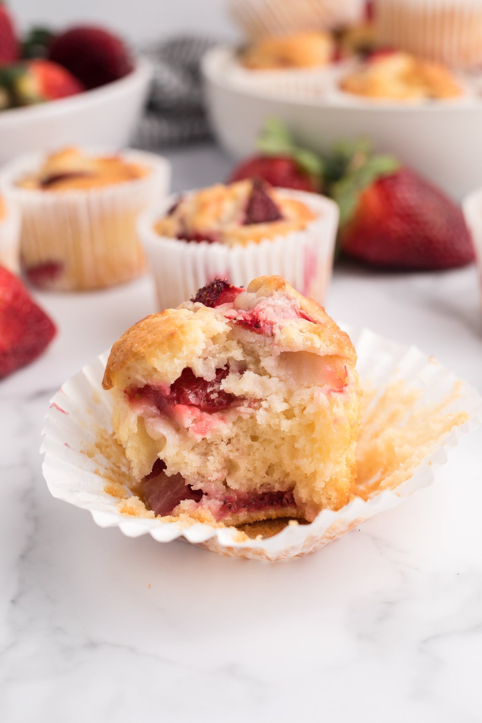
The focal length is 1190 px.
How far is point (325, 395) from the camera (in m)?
0.301
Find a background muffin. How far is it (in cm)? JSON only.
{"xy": [240, 239], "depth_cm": 39.8}
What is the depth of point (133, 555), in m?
0.311
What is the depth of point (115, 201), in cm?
44.6
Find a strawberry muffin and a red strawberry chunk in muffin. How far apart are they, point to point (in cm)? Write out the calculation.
Strawberry muffin: at (237, 406), depth ≈ 30.8 cm
Red strawberry chunk in muffin: at (188, 393), depth ≈ 30.6 cm
Difference in the image plane ≈ 1.3 cm
Depth difference = 30.8 − 30.6 = 0.2 cm
Straight-line distance = √(difference in the image plane² + depth difference²) = √(1.3² + 0.2²) = 1.3 cm
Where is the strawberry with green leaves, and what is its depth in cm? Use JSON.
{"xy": [395, 214], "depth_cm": 44.5}
